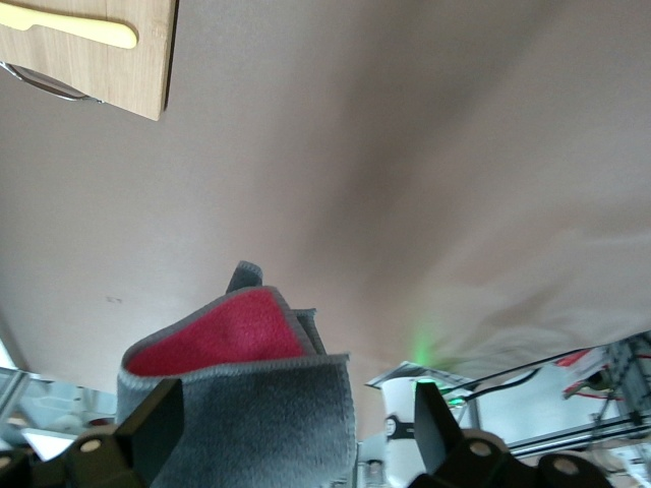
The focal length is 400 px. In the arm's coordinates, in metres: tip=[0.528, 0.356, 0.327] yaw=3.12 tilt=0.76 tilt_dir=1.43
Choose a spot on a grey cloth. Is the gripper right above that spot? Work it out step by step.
Grey cloth: at (270, 424)
Where the gripper would land: (349, 47)
Gap right in the image ≈ -0.014 m
Gap up in the image ≈ -0.018 m
Image right, in the arm's axes = (cos(yaw), sin(yaw)) = (cos(3.12), sin(3.12)) = (-1.000, 0.022)
Image up, in the arm's axes = (-sin(yaw), cos(yaw)) = (-0.022, -1.000)
Move = gap right * image right + gap up * image up = -0.014 * (-1.000, 0.022) + (-0.018) * (-0.022, -1.000) = (0.014, 0.018) m
Target = tip + move = (0.528, 0.356) + (0.014, 0.018) = (0.542, 0.374) m
Length of the move = sqrt(0.014^2 + 0.018^2) = 0.023 m
Lined up (within 0.02 m)? 0.023 >= 0.02, so no
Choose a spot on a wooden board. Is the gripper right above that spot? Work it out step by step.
Wooden board: at (127, 78)
Where the gripper would land: (349, 47)
Gap right in the image ≈ -0.230 m
Gap up in the image ≈ -0.033 m
Image right, in the arm's axes = (cos(yaw), sin(yaw)) = (cos(3.12), sin(3.12)) = (-1.000, 0.022)
Image up, in the arm's axes = (-sin(yaw), cos(yaw)) = (-0.022, -1.000)
Move = gap right * image right + gap up * image up = -0.230 * (-1.000, 0.022) + (-0.033) * (-0.022, -1.000) = (0.231, 0.028) m
Target = tip + move = (0.528, 0.356) + (0.231, 0.028) = (0.759, 0.384) m
Length of the move = sqrt(0.231^2 + 0.028^2) = 0.233 m
Lined up (within 0.02 m)? 0.233 >= 0.02, so no
